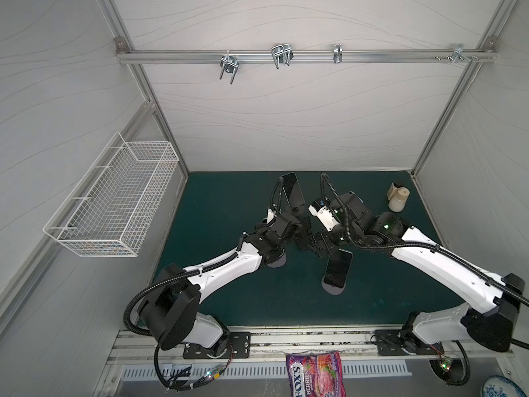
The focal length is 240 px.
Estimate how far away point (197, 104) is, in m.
0.977
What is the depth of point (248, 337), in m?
0.760
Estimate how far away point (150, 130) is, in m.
0.991
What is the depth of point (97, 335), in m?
0.688
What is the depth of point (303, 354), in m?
0.742
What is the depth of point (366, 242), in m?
0.515
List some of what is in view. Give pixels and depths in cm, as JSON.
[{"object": "aluminium base rail", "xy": [351, 344], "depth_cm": 76.8}, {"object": "grey round stand front", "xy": [335, 290], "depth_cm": 85.4}, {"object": "white wire basket", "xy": [110, 209], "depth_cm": 69.6}, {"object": "black round stand back", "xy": [293, 211], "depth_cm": 109.3}, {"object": "black phone", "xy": [343, 259], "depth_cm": 74.5}, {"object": "white salt shaker beige cap", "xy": [397, 204], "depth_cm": 106.3}]
